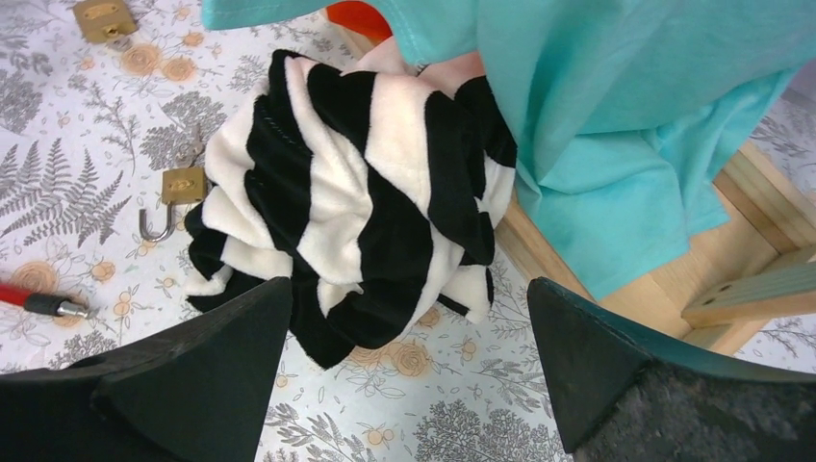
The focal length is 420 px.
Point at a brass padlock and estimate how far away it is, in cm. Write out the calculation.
Pixel: (182, 180)
Edges: (161, 188), (205, 183)
Apparent size = √((205 - 161)² + (188 - 183)²) = 44 px
Physical size ≈ 3.9 cm
Distance from the camera = focal length · physical size / apparent size = 420 · 3.9 / 44 = 37.2 cm
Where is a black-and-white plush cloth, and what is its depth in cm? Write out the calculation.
Pixel: (361, 163)
Edges: (320, 365), (375, 49)
Apparent size = √((375 - 320)² + (365 - 49)²) = 321 px
Physical size ≈ 25.6 cm
Distance from the camera = focal length · physical size / apparent size = 420 · 25.6 / 321 = 33.5 cm
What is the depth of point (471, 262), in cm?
32.2
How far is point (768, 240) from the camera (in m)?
0.396
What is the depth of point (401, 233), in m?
0.301
